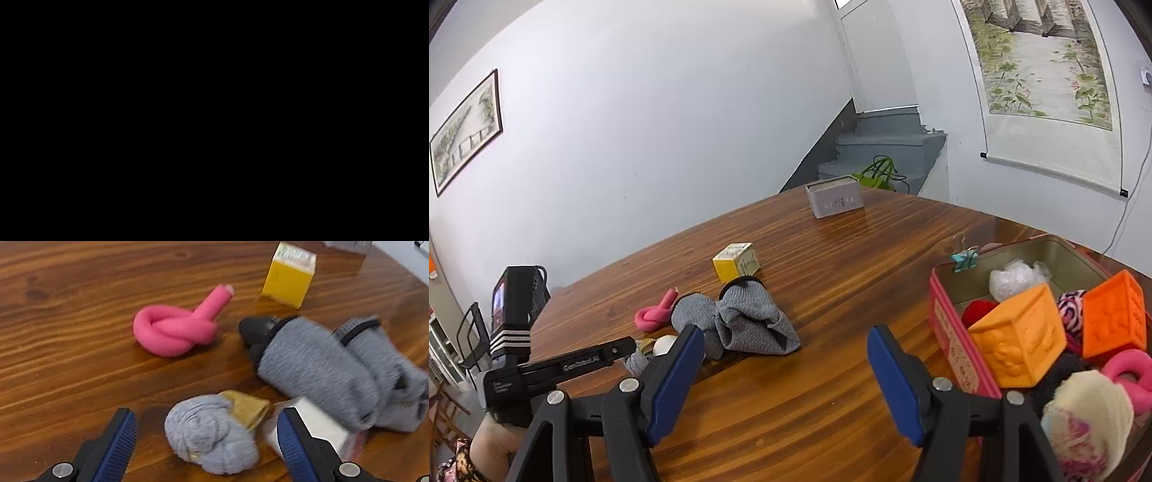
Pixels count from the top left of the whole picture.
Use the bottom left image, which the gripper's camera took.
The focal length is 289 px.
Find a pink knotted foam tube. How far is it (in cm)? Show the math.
Location: (176, 331)
Edge pixels: (135, 339), (219, 314)
Size in the image = √((219 - 135)² + (339 - 314)²) = 88 px
Real size ≈ 6.6 cm
Depth = focal length · real size / size in the image = 289 · 6.6 / 88 = 21.7 cm
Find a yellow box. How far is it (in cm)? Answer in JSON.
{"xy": [289, 281], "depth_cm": 27.7}
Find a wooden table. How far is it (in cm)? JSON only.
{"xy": [14, 300], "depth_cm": 23.1}
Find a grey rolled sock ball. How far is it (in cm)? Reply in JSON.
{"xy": [212, 439], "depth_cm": 14.0}
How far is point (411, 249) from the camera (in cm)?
114.2
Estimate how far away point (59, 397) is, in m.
0.172
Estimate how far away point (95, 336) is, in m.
0.217
